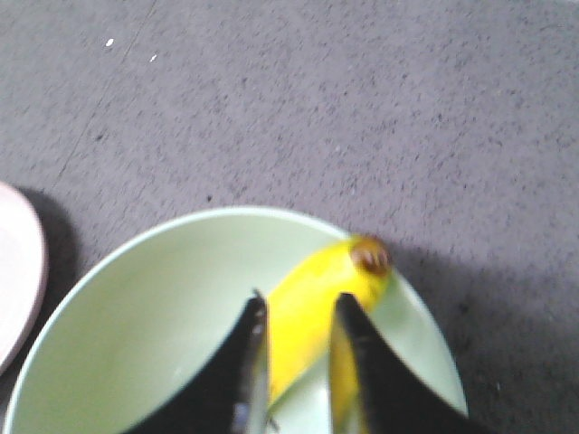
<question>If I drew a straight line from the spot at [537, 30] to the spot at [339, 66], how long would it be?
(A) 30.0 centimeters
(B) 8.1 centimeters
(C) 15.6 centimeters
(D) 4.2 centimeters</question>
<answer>C</answer>
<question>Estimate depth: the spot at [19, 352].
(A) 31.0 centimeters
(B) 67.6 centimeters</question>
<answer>A</answer>
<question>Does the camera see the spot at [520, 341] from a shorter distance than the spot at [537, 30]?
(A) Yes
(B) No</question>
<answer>A</answer>
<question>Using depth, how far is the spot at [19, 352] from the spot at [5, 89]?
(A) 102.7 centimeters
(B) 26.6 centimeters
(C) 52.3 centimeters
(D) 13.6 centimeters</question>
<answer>B</answer>
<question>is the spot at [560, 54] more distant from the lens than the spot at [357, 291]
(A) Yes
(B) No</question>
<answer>A</answer>
